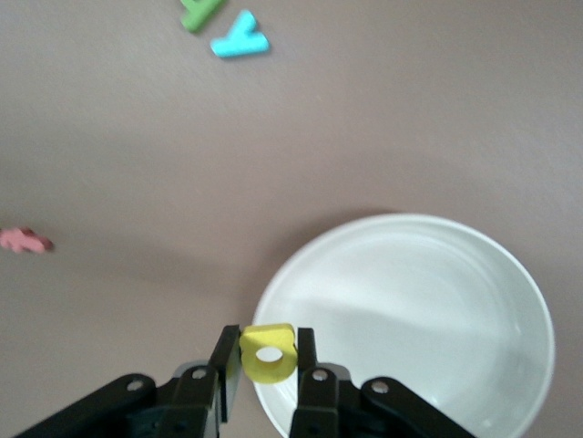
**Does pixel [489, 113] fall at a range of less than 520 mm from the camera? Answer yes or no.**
yes

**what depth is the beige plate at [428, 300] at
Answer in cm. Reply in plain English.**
The camera sees the beige plate at [428, 300] at a depth of 24.4 cm.

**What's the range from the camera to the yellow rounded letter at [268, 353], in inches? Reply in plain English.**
The yellow rounded letter at [268, 353] lies at roughly 6.2 in from the camera.

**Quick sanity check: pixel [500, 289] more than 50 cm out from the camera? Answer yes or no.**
no

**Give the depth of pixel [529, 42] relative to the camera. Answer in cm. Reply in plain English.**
From where the picture was taken, pixel [529, 42] is about 21.7 cm away.

